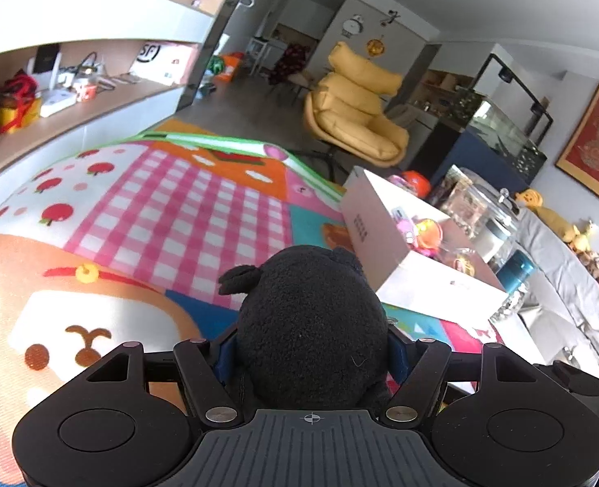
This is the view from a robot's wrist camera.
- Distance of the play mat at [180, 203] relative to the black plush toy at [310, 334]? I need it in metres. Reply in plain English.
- The Euclidean distance from the black plush toy at [310, 334] to the play mat at [180, 203] measures 0.226m.
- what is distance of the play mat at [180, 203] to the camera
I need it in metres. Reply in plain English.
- The distance from the camera to the play mat at [180, 203] is 0.277m.
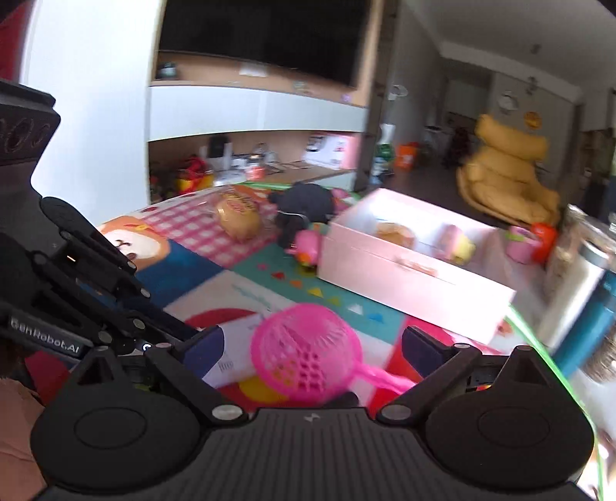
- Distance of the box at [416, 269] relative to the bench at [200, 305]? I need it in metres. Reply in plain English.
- The Euclidean distance from the bench at [200, 305] to the box at [416, 269] measures 0.209m.
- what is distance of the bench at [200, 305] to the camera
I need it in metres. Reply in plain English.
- The distance from the camera to the bench at [200, 305] is 0.257m.
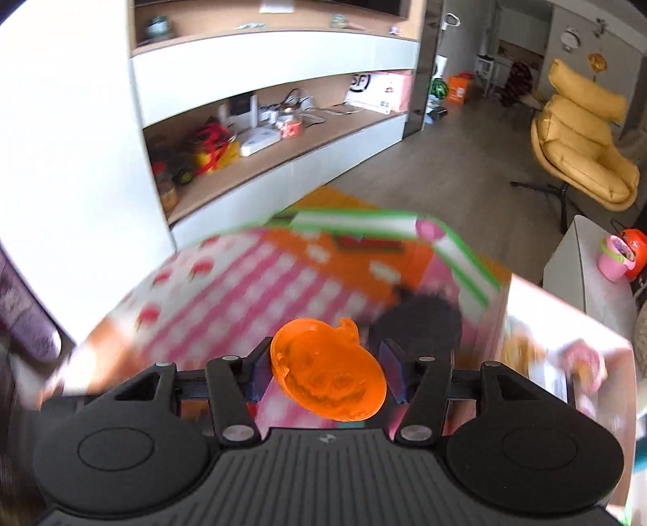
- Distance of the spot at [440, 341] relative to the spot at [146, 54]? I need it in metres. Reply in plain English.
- The Euclidean distance from the spot at [146, 54] to the spot at [440, 341] measures 0.817m.
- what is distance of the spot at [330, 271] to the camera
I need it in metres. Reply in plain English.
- The distance from the camera to the spot at [330, 271] is 0.343m.
